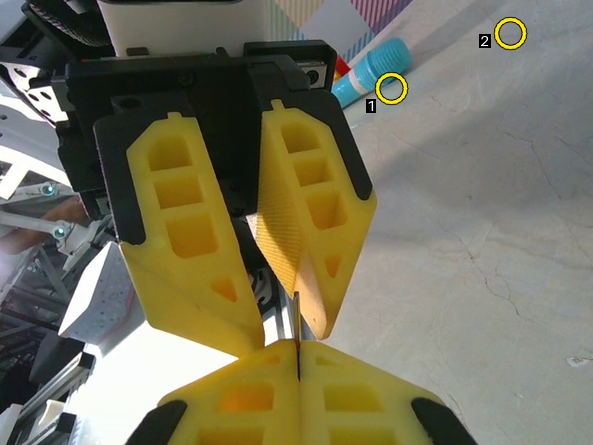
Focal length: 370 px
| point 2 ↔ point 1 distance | 136 mm |
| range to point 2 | 352 mm |
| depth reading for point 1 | 454 mm |
